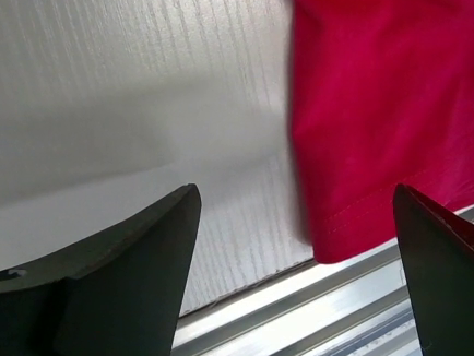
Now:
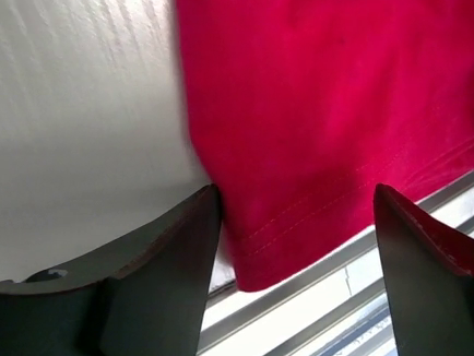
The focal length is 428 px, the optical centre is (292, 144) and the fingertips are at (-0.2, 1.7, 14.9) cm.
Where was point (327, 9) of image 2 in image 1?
[405, 43]
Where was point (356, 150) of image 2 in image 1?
[418, 157]
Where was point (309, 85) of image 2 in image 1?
[387, 103]
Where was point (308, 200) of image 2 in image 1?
[378, 194]
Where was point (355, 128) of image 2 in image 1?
[420, 140]
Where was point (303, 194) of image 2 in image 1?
[373, 191]
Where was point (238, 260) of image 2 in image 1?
[318, 237]
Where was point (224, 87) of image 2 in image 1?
[323, 101]
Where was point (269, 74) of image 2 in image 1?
[357, 93]
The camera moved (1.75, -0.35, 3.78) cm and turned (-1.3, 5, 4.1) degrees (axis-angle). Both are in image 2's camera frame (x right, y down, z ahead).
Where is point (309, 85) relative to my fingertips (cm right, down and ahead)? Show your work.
Same point in image 1: (387, 103)
Lens distortion: small
Corrected for the turn = (387, 103) rotated by (1.3, -5, -4.1) degrees = (345, 89)
Parallax in x = 345 - 309 = 36 px
Pixels from centre = 345 - 292 = 53 px
Depth = (focal length × move right - pixels from centre × move ahead) / parallax = (428 × 1.75 - 53 × 3.78) / 36 = (749 - 200.34) / 36 = 548.66 / 36 = 15.2 cm
Right of the camera = (x - centre x) × depth / focal length = (309 - 292) × 15.2 / 428 = 0.6 cm
Down from the camera = (y - centre y) × depth / focal length = (85 - 144) × 15.2 / 428 = -2.1 cm
Offset = (right, down, depth) - fingertips = (0.6, -2.1, 15.2) - (-0.2, 1.7, 14.9) = (0.8, -3.8, 0.3) cm
If I closed now, would that point be between the fingertips? no
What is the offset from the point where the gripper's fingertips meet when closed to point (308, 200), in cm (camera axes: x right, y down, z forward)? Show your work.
Same point in image 1: (378, 194)
Lens distortion: small
Corrected for the turn = (378, 194) rotated by (1.3, -5, -4.1) degrees = (343, 179)
Parallax in x = 343 - 308 = 35 px
Pixels from centre = 343 - 292 = 51 px
Depth = (focal length × move right - pixels from centre × move ahead) / parallax = (428 × 1.75 - 51 × 3.78) / 35 = (749 - 192.78) / 35 = 556.22 / 35 = 15.9 cm
Right of the camera = (x - centre x) × depth / focal length = (308 - 292) × 15.9 / 428 = 0.6 cm
Down from the camera = (y - centre y) × depth / focal length = (200 - 144) × 15.9 / 428 = 2.1 cm
Offset = (right, down, depth) - fingertips = (0.6, 2.1, 15.9) - (-0.2, 1.7, 14.9) = (0.8, 0.4, 1.0) cm
If I closed now, would that point be between the fingertips? yes
